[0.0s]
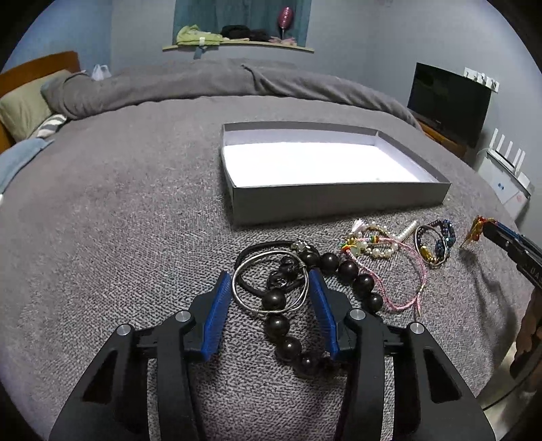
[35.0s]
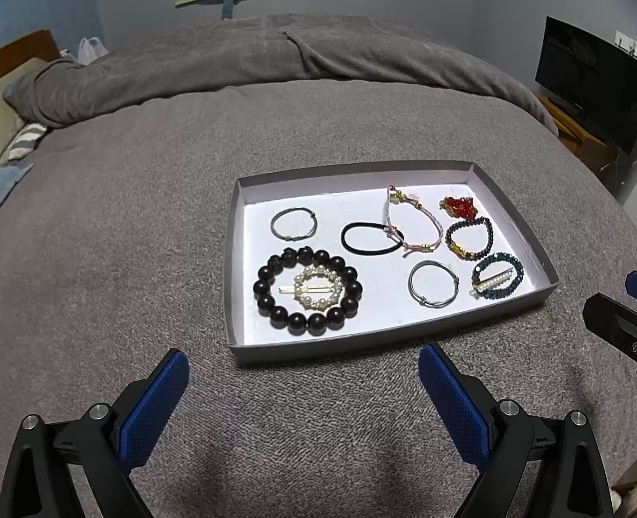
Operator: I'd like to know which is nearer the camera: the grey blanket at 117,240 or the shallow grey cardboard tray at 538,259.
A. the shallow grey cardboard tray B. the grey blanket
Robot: A
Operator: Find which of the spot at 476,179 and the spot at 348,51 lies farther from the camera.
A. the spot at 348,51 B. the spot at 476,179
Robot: A
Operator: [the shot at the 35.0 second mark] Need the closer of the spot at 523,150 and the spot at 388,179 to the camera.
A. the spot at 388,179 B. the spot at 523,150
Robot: A
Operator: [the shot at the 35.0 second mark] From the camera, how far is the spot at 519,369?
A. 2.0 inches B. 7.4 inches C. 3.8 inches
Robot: B
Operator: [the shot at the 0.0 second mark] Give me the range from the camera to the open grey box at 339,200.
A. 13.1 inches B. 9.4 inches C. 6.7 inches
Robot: C
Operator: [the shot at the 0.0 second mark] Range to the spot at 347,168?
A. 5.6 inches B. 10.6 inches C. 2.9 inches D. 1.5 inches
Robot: B
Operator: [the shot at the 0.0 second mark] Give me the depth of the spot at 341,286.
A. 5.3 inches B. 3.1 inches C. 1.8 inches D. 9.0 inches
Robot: A
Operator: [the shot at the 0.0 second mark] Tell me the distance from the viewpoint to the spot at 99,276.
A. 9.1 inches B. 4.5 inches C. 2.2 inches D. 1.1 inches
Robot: B
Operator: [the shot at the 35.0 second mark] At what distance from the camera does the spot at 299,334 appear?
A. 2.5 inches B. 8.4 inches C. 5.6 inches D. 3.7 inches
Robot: B
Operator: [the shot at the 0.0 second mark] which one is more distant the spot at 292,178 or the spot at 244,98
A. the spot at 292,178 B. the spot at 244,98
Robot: B
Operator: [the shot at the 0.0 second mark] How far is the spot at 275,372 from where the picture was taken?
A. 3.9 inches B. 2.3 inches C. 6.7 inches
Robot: A
